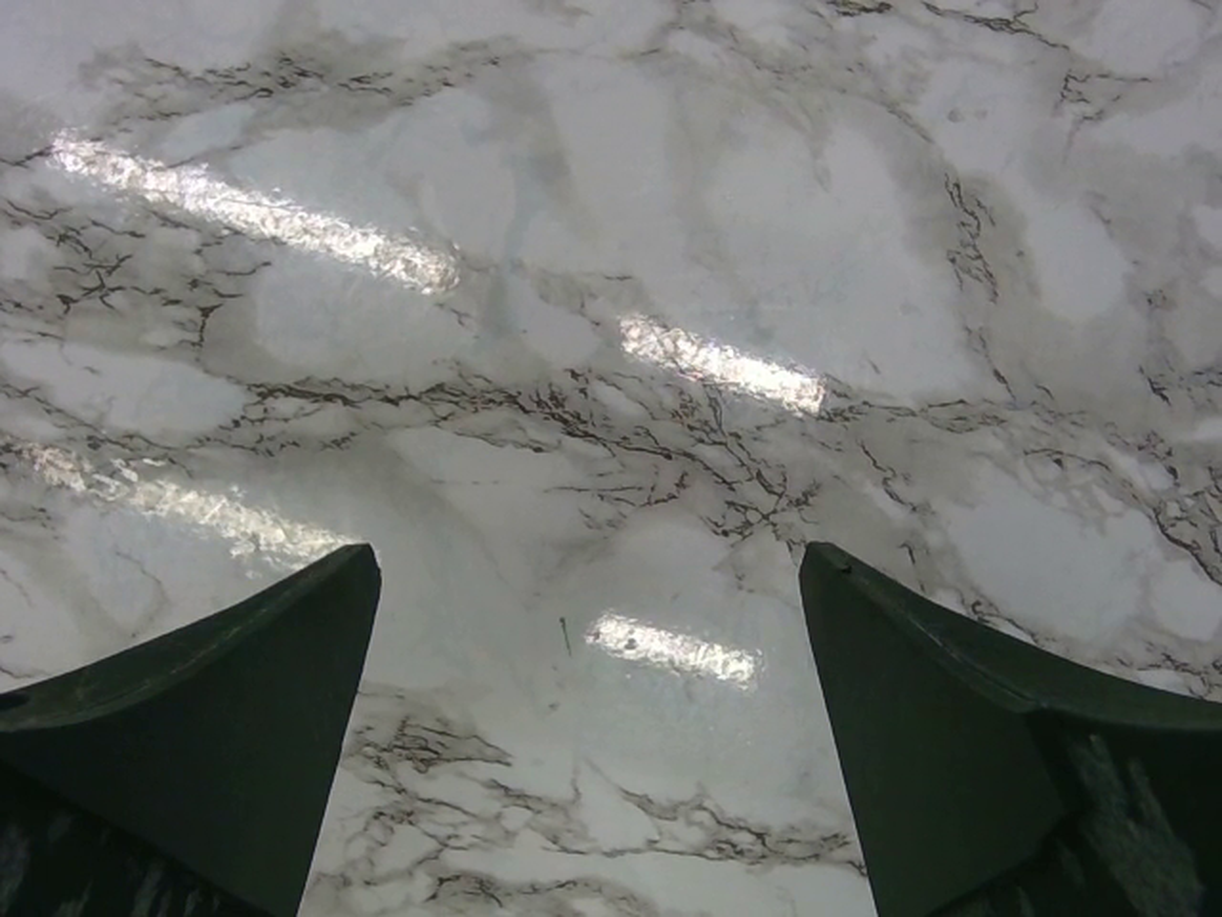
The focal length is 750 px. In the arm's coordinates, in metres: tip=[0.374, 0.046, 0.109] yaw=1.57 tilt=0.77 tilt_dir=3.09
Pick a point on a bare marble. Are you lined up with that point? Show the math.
Bare marble: at (589, 650)
Where the gripper would land if it went straight down: (583, 493)
Offset right in the image ≈ 0.001 m
Offset up in the image ≈ -0.053 m
Image right, in the arm's axes = (cos(yaw), sin(yaw)) = (cos(1.57), sin(1.57)) = (0.001, 1.000)
Image up, in the arm's axes = (-sin(yaw), cos(yaw)) = (-1.000, 0.001)
Move = offset right × image right + offset up × image up = 0.001 × (0.001, 1.000) + (-0.053) × (-1.000, 0.001) = (0.053, 0.001) m
Goal = tip + move = (0.374, 0.046) + (0.053, 0.001) = (0.427, 0.047) m
Distance to move = √(0.053² + 0.001²) = 0.053 m
Lined up (within 0.02 m)? 0.053 ≥ 0.02, so no
